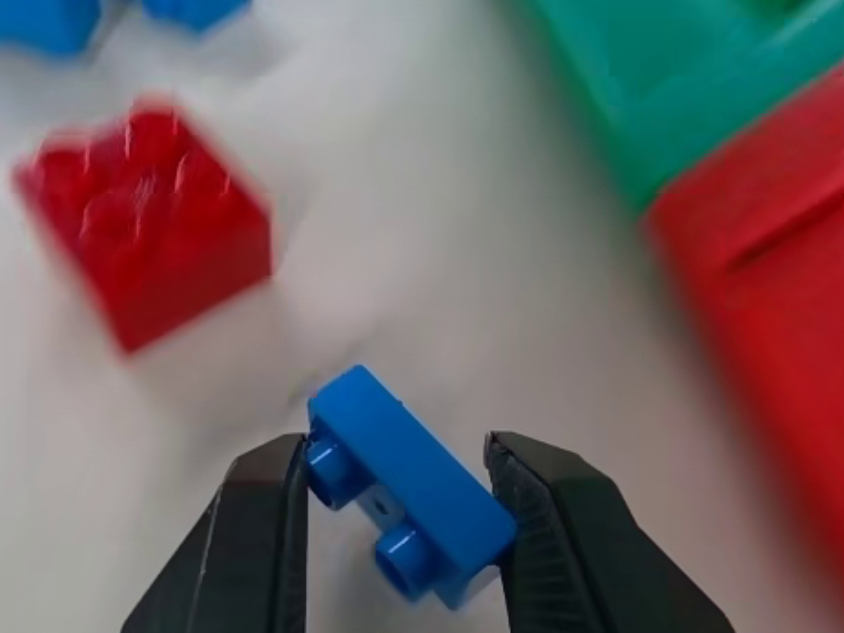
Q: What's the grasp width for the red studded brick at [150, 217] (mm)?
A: 29 mm
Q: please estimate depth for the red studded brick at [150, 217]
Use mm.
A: 113 mm
